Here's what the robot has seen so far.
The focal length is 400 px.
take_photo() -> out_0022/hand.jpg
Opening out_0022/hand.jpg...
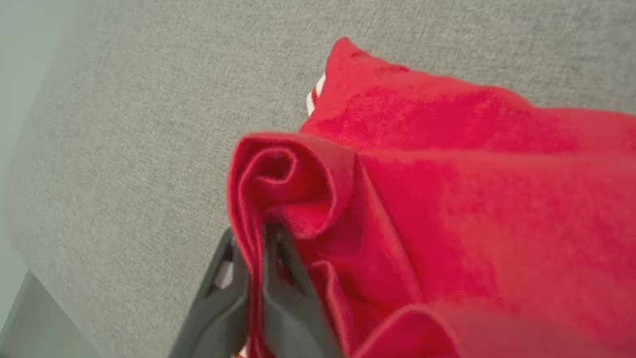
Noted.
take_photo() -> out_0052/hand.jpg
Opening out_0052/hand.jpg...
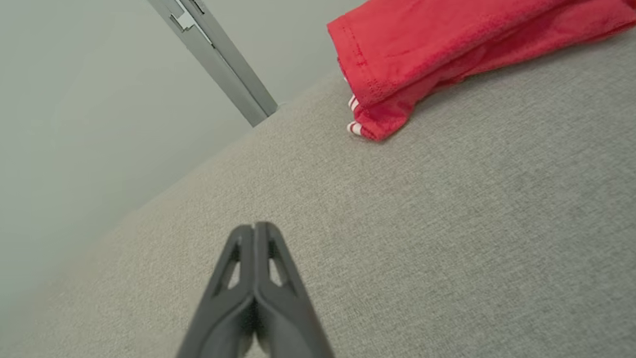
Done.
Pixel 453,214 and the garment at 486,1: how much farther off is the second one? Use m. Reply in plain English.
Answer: 0.047 metres, approximately.
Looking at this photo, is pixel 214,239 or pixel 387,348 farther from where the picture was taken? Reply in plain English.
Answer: Pixel 214,239 is the farther one.
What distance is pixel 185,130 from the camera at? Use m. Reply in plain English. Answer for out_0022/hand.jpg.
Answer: Depth: 0.247 metres.
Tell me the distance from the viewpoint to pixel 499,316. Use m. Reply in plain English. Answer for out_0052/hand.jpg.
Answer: Around 0.195 metres.
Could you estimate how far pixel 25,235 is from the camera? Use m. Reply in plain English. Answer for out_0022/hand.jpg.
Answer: It's roughly 0.322 metres from the lens.
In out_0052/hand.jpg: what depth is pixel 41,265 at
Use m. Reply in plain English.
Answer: It's 0.889 metres away.
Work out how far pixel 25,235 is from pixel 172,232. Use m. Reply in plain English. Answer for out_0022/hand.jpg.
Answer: I'd say 0.203 metres.
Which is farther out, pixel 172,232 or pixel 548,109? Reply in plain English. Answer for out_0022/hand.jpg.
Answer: Pixel 172,232 is the more distant one.
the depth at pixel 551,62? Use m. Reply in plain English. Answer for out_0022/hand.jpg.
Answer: I'd say 0.164 metres.
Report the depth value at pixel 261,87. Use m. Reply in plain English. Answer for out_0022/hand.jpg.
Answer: Approximately 0.227 metres.
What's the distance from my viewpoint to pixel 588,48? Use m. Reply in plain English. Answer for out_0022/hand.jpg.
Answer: It's about 0.161 metres away.
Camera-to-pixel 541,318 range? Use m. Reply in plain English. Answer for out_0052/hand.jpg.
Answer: Looks like 0.187 metres.
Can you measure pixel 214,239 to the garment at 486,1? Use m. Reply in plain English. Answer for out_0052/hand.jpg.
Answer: Roughly 0.264 metres in a straight line.
